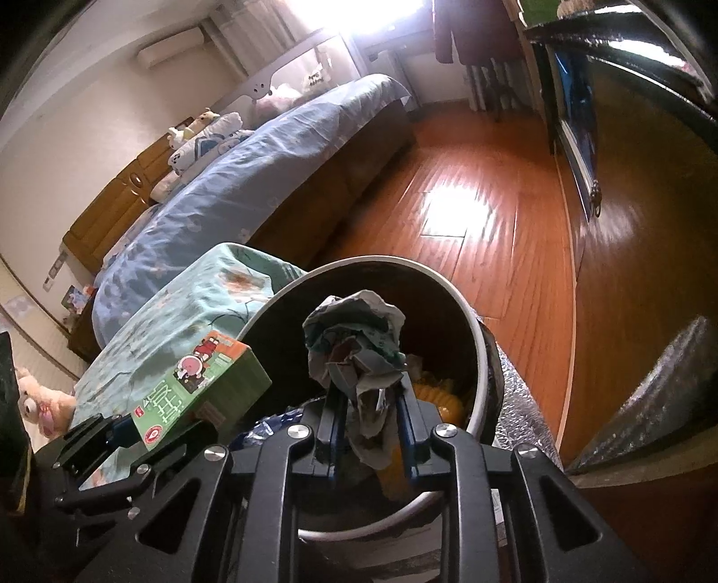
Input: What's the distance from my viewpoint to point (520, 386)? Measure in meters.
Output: 0.330 m
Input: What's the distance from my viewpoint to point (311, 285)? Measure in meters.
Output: 0.234 m
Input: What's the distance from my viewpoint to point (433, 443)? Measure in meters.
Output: 0.074 m
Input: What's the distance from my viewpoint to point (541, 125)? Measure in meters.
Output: 1.139 m
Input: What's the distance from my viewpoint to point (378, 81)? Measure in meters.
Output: 1.075 m
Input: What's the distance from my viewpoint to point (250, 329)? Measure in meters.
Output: 0.224 m
